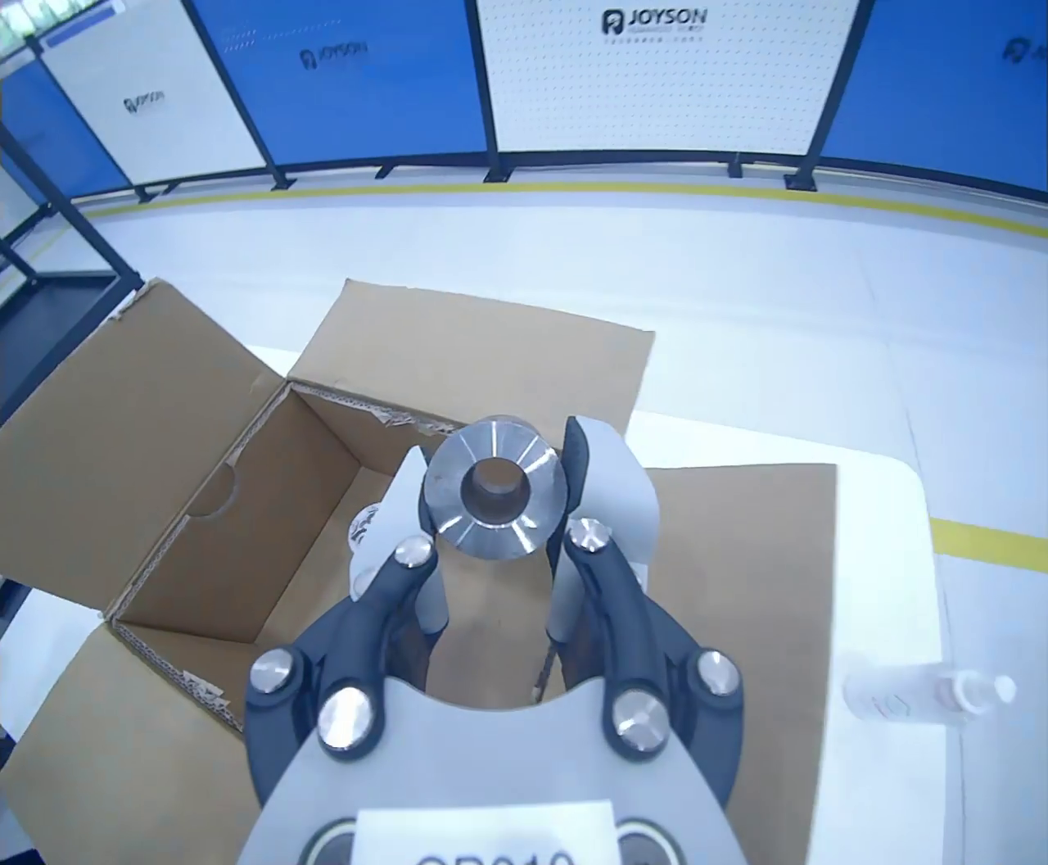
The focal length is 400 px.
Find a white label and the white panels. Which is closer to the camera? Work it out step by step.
White label: pixel (485, 832), depth ≈ 5.1 cm
White panels: pixel (665, 74), depth ≈ 159.9 cm
Comparison: 5.1 < 159.9
Closer to the camera: white label
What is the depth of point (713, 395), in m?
1.25
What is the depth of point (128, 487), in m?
0.28
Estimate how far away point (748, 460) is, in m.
0.42
